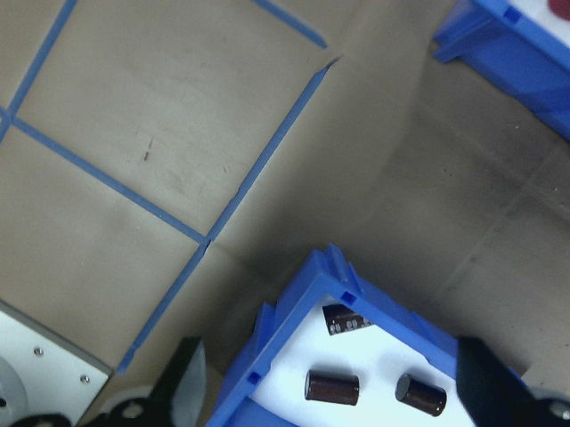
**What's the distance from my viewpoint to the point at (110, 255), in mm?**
Roughly 446 millimeters

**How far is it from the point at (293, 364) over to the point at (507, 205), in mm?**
Roughly 279 millimeters

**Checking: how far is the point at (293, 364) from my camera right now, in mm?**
Roughly 438 millimeters

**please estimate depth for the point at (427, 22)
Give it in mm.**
Roughly 398 millimeters

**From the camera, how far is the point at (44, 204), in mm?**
Roughly 437 millimeters

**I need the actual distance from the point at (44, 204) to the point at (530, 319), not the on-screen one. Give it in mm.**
Roughly 538 millimeters

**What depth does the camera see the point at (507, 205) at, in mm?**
Roughly 428 millimeters

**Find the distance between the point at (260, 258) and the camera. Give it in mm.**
Roughly 443 millimeters

